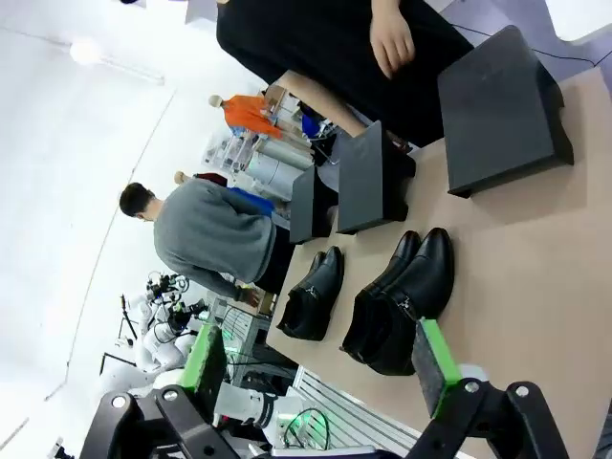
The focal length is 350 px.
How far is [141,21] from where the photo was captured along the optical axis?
393.9 cm

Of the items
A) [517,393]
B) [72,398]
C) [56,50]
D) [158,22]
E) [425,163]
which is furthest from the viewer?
[56,50]

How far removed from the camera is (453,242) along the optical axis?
1.914ft

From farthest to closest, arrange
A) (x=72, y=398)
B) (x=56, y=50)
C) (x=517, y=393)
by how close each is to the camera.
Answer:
(x=56, y=50)
(x=72, y=398)
(x=517, y=393)

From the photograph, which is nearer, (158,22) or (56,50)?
(158,22)

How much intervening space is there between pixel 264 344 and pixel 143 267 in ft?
11.691

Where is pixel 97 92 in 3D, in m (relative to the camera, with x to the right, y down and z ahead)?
(-3.579, -2.461, 4.779)

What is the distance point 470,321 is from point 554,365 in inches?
6.61

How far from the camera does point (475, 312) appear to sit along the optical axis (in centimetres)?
48.0

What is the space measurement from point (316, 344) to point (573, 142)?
0.771 metres

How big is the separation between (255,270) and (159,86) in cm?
543.6

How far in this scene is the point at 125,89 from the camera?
5.085 m

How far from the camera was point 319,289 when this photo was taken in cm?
90.6

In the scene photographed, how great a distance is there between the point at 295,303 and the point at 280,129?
3.967 metres

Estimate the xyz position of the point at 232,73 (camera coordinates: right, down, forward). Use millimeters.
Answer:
(-1234, -2721, 5237)

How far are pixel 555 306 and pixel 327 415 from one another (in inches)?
31.24

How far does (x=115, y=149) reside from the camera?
487.5 centimetres

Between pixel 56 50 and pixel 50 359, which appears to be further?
pixel 56 50

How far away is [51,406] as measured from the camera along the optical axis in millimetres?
3019

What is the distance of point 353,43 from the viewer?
764 millimetres

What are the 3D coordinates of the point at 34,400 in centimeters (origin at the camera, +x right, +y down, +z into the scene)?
(-330.5, 198.7, 290.9)

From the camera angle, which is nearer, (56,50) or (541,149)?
(541,149)

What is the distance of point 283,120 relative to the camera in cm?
465.8
